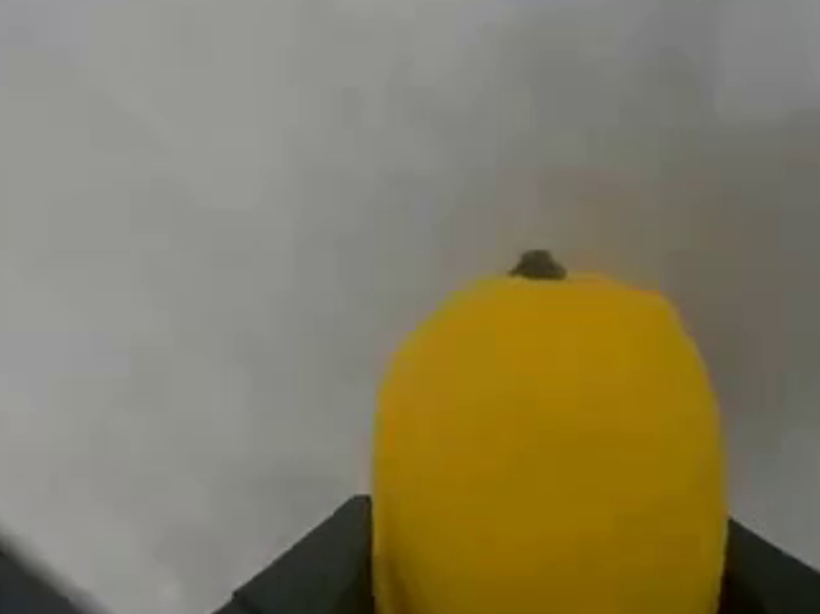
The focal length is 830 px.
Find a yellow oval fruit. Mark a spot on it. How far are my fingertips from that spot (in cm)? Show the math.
Where the fingertips would meet: at (541, 528), depth ≈ 10.9 cm
Yellow oval fruit: at (548, 536), depth ≈ 8.0 cm
Forward = object depth − fingertip depth = 8.0 − 10.9 = -2.9 cm
Right of the fingertips ≈ -0.2 cm
Down from the fingertips ≈ -0.4 cm
Total distance = √(forward² + right² + down²) = √((-2.9)² + (-0.2)² + (-0.4)²) = 2.9 cm
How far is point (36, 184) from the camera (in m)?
0.14
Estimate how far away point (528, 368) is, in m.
0.08
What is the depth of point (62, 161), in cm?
13.9
